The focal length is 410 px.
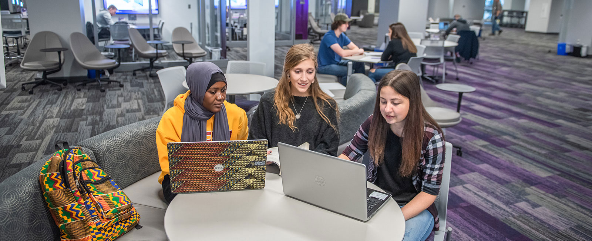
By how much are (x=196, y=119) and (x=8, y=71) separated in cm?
677

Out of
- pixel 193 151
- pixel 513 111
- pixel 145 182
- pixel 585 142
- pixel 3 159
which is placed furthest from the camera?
pixel 513 111

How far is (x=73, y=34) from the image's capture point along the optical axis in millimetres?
6816

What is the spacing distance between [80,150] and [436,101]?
565cm

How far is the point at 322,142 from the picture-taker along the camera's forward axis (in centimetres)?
248

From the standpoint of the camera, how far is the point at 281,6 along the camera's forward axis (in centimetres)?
1205

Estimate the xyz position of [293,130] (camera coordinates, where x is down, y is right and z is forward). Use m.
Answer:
(0.06, -0.01, 2.45)

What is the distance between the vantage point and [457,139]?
4727mm

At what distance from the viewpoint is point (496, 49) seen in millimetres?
13109

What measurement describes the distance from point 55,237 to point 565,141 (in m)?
5.14

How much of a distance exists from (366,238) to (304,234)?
229 mm

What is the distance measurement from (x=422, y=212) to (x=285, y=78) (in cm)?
107

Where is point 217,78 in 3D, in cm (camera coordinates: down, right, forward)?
(-22, -41, 212)

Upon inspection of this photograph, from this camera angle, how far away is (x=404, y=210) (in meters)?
1.82

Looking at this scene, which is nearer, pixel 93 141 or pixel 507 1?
pixel 93 141

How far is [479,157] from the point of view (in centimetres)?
421

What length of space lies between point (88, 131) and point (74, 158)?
10.2 ft

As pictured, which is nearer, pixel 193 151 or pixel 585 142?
pixel 193 151

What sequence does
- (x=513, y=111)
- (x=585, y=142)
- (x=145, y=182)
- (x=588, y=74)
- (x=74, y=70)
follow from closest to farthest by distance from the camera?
(x=145, y=182), (x=585, y=142), (x=513, y=111), (x=74, y=70), (x=588, y=74)

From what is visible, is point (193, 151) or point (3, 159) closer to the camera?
point (193, 151)

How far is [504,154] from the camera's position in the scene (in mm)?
4297

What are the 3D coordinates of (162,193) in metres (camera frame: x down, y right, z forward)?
(0.42, -0.77, 2.37)

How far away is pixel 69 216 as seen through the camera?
178 centimetres
